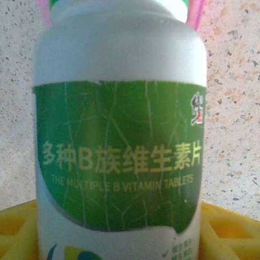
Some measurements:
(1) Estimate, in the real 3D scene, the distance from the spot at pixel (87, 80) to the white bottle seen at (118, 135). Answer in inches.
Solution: 0.5 in
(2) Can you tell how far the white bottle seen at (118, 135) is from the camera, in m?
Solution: 0.047 m
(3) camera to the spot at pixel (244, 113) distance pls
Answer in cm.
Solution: 13.7 cm
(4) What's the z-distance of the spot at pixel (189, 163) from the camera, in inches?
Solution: 2.1 in
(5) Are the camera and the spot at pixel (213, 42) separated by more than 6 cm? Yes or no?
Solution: Yes
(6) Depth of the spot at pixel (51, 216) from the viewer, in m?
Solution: 0.053 m
